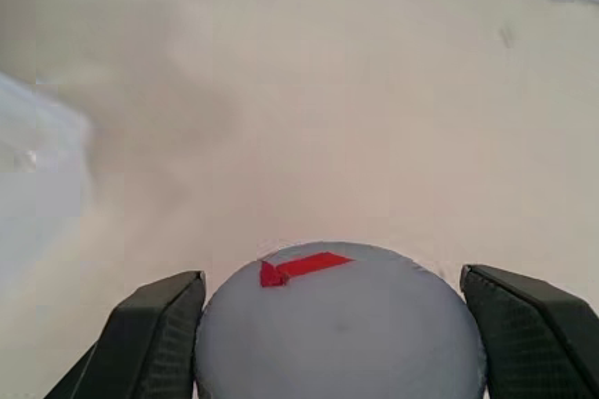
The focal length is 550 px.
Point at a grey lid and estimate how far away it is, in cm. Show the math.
Position in the image: (341, 365)
Edge pixels: (195, 372), (486, 372)
Span in pixels = 486 - 195 = 291 px
Physical span ≈ 4.7 cm
Distance from the camera = focal length * physical span / span in pixels = 550 * 4.7 / 291 = 8.9 cm
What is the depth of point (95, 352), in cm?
7.0
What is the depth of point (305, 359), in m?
0.086
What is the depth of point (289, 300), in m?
0.096
